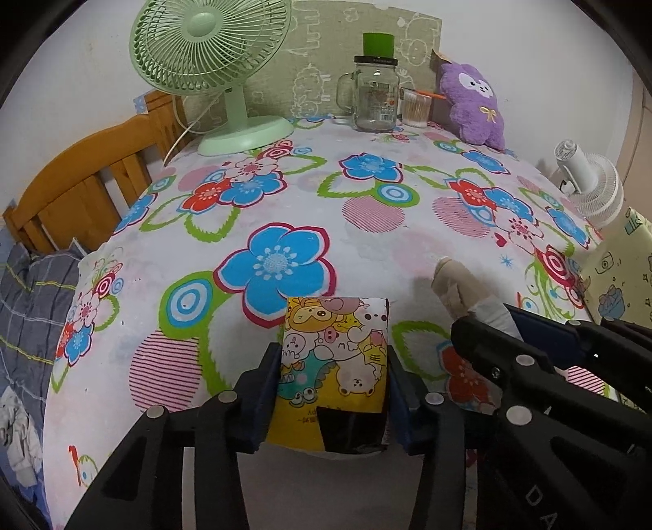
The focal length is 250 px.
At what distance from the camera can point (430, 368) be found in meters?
0.120

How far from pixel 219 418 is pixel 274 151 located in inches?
13.26

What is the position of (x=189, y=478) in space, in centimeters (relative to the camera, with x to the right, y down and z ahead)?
(-6.9, 9.6, 8.1)

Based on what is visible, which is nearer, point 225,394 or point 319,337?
point 225,394

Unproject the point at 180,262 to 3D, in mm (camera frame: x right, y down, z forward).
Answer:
(-117, -18, 174)

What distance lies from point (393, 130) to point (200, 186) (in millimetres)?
333

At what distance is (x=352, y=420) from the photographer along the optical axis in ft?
0.276

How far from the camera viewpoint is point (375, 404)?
8.7cm

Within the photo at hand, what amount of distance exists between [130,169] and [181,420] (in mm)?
625

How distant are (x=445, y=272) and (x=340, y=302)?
5.5 cm

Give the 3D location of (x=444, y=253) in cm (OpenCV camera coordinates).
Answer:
(8.7, -2.3, 17.3)

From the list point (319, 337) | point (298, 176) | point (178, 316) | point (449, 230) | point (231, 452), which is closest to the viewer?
point (231, 452)

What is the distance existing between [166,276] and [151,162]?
1.592 feet

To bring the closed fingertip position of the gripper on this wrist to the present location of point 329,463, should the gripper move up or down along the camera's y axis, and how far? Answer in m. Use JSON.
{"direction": "down", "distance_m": 0.045}

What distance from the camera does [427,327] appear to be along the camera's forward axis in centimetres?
13.6

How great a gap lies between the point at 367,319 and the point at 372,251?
7.7 cm

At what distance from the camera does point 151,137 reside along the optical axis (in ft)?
1.186

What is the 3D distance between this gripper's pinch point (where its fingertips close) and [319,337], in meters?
0.030

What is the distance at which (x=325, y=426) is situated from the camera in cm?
8.3

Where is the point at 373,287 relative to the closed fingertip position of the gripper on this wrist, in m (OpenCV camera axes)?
(0.028, -0.033, 0.024)

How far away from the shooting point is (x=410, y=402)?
74 mm

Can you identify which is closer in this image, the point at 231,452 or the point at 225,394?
the point at 231,452

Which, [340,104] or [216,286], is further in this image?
[340,104]

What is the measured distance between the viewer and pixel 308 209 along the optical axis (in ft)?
0.690

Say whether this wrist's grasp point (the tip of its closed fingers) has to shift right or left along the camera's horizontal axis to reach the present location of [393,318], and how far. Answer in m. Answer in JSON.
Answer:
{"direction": "right", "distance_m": 0.037}

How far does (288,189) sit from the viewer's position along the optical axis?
234mm

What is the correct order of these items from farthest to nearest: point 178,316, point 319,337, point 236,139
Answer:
point 236,139 > point 178,316 > point 319,337
